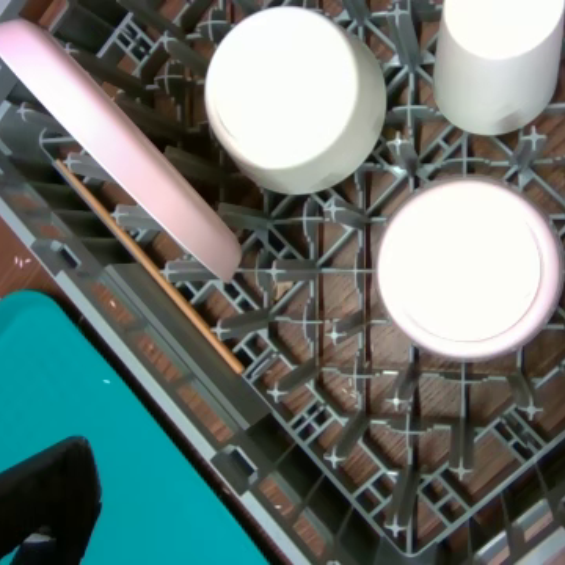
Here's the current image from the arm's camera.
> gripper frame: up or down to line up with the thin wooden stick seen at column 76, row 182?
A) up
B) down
B
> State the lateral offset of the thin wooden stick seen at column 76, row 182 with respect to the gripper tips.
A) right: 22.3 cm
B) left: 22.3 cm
B
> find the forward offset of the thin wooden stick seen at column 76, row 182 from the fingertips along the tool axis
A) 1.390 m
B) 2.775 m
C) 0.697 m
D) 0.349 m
D
